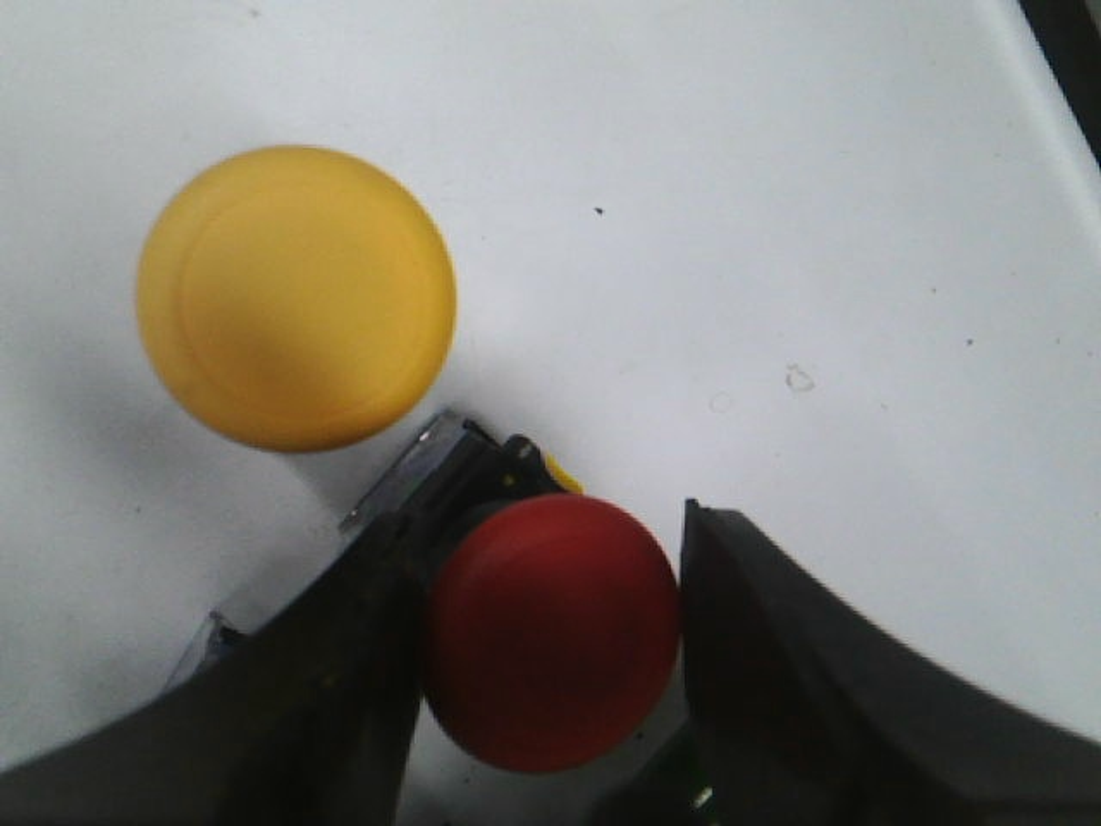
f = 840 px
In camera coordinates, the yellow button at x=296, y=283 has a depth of 10.3 cm.
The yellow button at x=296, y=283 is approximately 3.7 cm in width.
